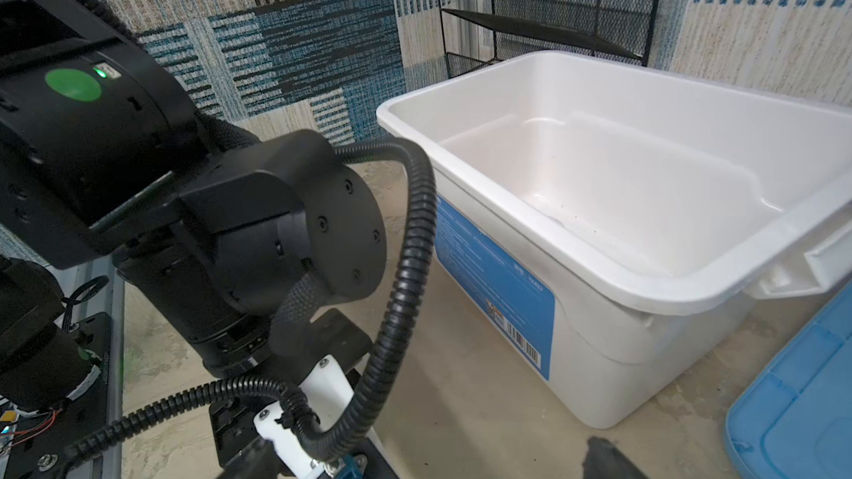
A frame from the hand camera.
Question: Swinging the camera to the right, is the blue lid lost from view later or earlier than the middle of the current shot?
(a) earlier
(b) later
Answer: (b)

Question: Of the blue lid and the white handle, is the blue lid the one that isn't nearer the camera?
(a) no
(b) yes
Answer: (b)

Question: Suppose a cable pulls the blue lid and the white handle toward the lens at the same speed. Does the white handle arrive first?
(a) no
(b) yes
Answer: (b)

Question: Is a leftward sweep from the image centre the one that risks meeting the white handle?
(a) no
(b) yes
Answer: (a)

Question: Seen from the wrist camera, if a straight sideways move brings the gripper against the white handle, which side of the white handle, left or right, stays untouched?
(a) left
(b) right
Answer: (b)

